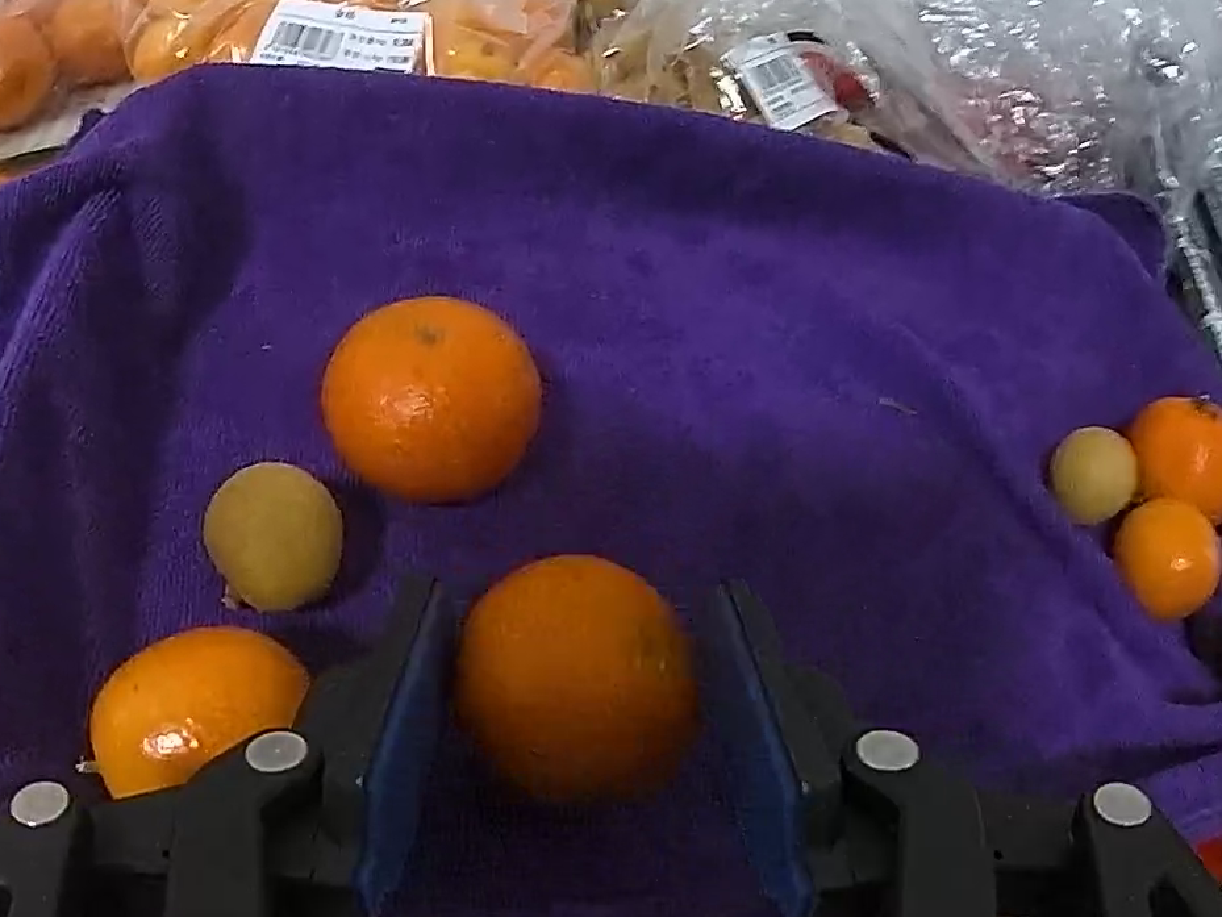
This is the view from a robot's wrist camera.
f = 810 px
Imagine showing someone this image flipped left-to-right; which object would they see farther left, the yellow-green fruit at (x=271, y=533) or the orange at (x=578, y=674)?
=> the orange
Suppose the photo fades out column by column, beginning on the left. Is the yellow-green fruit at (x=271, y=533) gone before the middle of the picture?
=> yes
